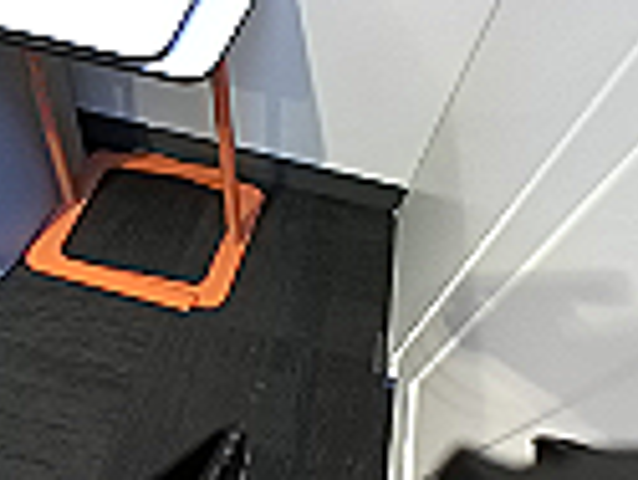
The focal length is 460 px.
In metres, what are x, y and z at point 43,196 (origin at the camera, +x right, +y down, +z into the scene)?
(-0.660, -0.104, 1.076)

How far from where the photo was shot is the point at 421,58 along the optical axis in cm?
107.4

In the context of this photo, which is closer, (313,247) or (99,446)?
(99,446)

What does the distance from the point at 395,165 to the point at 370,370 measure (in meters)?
0.568

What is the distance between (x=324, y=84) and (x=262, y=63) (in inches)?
6.27

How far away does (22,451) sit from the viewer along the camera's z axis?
838 mm

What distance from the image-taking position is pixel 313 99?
119.1 centimetres

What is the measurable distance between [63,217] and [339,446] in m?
0.867

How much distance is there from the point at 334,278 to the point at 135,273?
0.495 metres

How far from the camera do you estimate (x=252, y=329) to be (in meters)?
1.070

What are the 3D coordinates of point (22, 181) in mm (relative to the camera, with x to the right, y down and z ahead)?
(-653, -130, 989)

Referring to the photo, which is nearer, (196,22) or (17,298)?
(196,22)

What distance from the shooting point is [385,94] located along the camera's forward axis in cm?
115.2

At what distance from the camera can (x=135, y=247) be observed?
3.707 ft

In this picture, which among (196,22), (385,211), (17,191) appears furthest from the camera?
(385,211)

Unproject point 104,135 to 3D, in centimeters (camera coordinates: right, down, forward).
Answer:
(-61.6, -30.1, 130.2)

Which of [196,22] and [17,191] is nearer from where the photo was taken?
[196,22]

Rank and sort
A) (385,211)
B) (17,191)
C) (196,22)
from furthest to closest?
1. (385,211)
2. (17,191)
3. (196,22)

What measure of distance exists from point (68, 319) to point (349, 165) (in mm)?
819

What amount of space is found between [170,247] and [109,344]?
28.0cm

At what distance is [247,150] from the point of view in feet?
4.345

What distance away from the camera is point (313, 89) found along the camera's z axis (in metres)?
1.170

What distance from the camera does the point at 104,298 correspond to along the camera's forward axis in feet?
3.433
